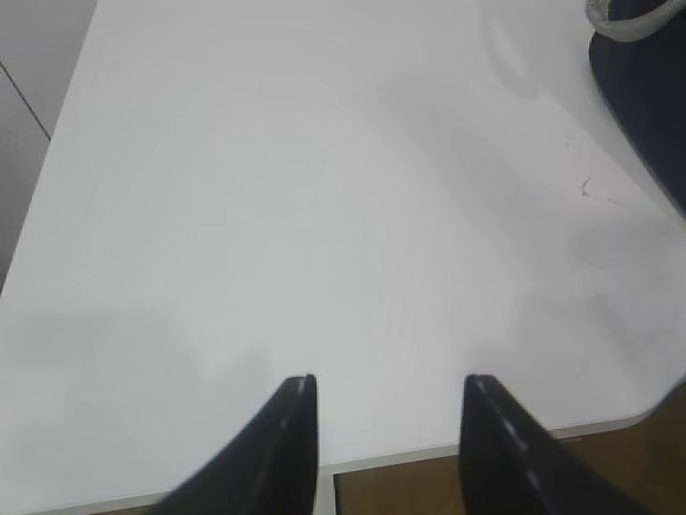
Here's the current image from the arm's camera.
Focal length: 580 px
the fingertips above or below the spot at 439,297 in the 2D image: below
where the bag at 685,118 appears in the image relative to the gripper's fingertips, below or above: above
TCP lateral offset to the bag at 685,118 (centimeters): right 20.6
